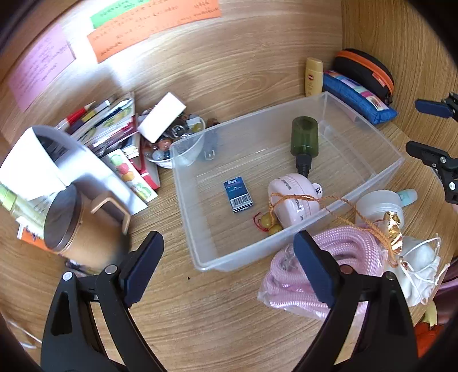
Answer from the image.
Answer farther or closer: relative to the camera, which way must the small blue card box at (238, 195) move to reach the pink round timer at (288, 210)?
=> Closer
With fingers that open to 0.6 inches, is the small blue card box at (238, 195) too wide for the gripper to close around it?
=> Yes
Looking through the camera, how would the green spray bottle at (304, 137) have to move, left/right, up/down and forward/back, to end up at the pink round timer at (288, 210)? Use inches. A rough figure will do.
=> 2 inches left, 3 inches down, 3 inches back
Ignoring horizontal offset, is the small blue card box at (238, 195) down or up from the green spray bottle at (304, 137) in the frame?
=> Down
